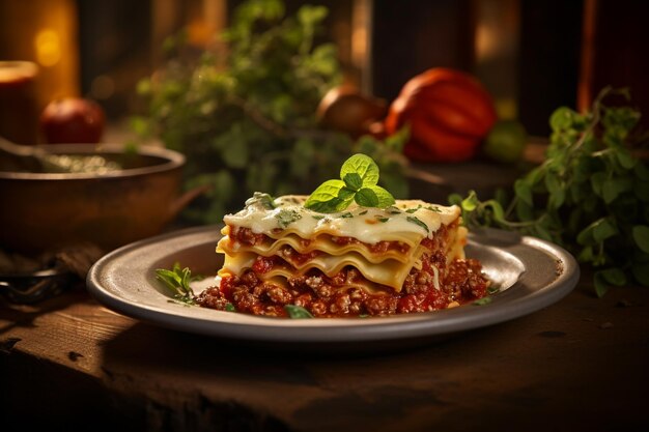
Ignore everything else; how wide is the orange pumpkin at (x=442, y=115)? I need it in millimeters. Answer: 98 millimeters
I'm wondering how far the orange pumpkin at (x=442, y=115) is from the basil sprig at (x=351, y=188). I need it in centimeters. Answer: That's roughly 40.2 centimeters.
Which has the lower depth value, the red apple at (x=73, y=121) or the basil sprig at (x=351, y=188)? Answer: It's the basil sprig.
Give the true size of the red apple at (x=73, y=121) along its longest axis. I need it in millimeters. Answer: around 64 millimeters
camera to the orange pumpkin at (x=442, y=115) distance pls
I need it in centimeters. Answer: About 115.7 centimeters.
